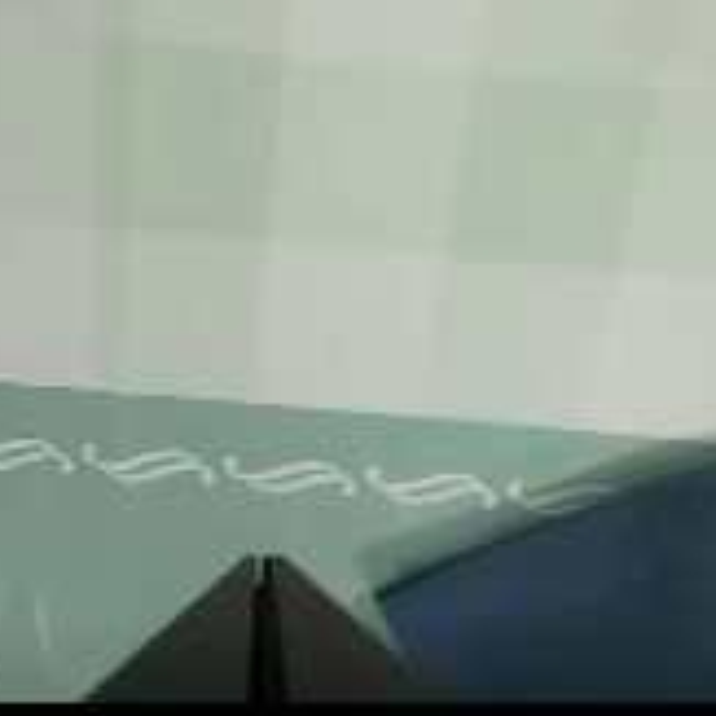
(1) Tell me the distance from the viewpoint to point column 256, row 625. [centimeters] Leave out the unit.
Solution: 16.8
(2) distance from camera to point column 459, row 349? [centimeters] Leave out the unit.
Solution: 26.7
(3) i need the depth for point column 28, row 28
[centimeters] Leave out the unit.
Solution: 22.7
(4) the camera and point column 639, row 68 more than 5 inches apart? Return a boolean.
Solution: True
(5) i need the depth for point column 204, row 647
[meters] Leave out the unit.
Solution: 0.145
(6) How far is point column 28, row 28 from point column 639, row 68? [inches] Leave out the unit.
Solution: 5.6
